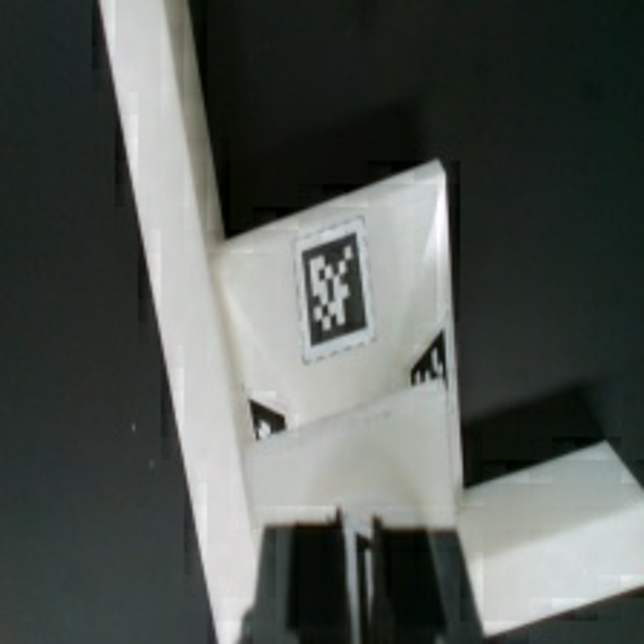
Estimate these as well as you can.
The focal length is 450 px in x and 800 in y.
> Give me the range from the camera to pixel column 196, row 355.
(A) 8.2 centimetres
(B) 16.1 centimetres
B
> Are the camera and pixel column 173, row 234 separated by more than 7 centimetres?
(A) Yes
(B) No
A
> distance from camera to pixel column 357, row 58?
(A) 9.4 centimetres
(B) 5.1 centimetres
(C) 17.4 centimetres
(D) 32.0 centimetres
C
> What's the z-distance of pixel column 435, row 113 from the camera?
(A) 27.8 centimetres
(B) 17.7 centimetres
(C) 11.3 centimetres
B
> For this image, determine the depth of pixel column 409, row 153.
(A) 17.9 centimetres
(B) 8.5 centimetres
A
